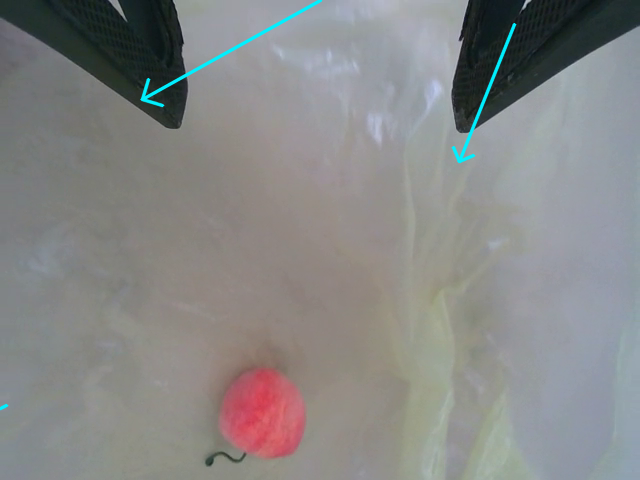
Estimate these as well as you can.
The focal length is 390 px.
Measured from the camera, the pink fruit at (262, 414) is 19.0 cm away.
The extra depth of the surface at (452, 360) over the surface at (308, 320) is 4.6 cm.
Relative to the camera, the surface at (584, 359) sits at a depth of 31.6 cm.
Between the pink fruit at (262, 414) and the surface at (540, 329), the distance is 21.4 cm.
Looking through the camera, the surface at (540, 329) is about 28.8 cm away.
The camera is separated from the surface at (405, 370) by 25.2 cm.
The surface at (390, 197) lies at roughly 21.7 cm from the camera.
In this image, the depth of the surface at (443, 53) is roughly 20.6 cm.
